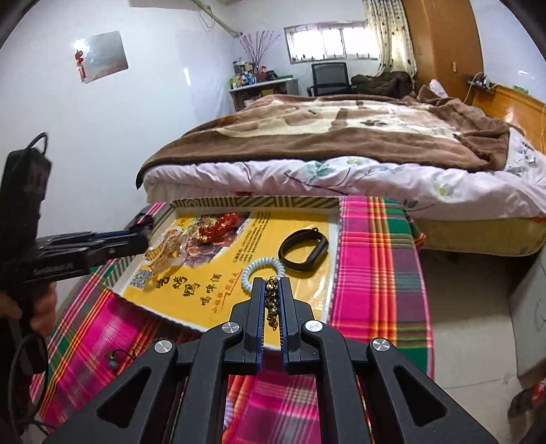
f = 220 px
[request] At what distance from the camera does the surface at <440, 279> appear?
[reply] ~68.2 cm.
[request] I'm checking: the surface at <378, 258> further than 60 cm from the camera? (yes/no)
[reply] No.
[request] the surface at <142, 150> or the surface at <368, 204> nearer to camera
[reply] The surface at <368, 204>.
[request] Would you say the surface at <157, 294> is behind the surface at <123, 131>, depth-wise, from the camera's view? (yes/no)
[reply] No.
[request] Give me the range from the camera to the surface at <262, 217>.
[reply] ~36.6 cm.
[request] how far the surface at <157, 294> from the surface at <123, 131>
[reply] ~148.6 cm.
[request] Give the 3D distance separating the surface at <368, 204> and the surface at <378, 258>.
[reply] ~12.1 cm.
